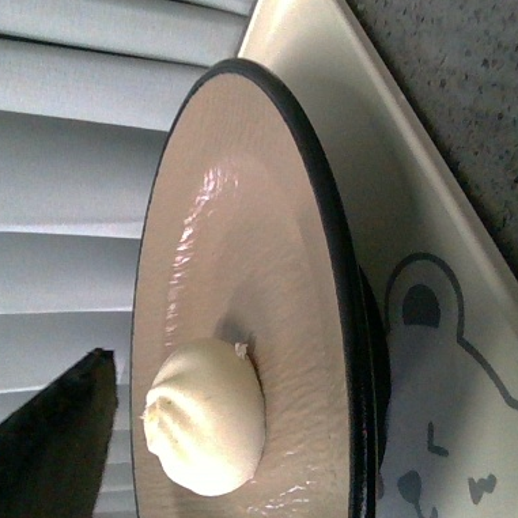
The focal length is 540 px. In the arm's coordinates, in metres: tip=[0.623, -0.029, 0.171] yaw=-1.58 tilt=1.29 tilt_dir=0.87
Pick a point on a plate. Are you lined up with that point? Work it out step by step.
Plate: at (248, 261)
Going straight down, the gripper lands at: (346, 365)
Error right in the picture ≈ -0.112 m
Error up in the picture ≈ 0.031 m
Picture right, in the arm's axes = (cos(yaw), sin(yaw)) = (cos(-1.58), sin(-1.58)) = (-0.009, -1.000)
Picture up, in the arm's axes = (-sin(yaw), cos(yaw)) = (1.000, -0.009)
Move = error right × picture right + error up × picture up = -0.112 × (-0.009, -1.000) + 0.031 × (1.000, -0.009) = (0.032, 0.112) m
Goal = tip + move = (0.623, -0.029) + (0.032, 0.112) = (0.655, 0.083) m
Distance to move = √(0.032² + 0.112²) = 0.116 m
Lined up (within 0.02 m)? 0.116 ≥ 0.02, so no
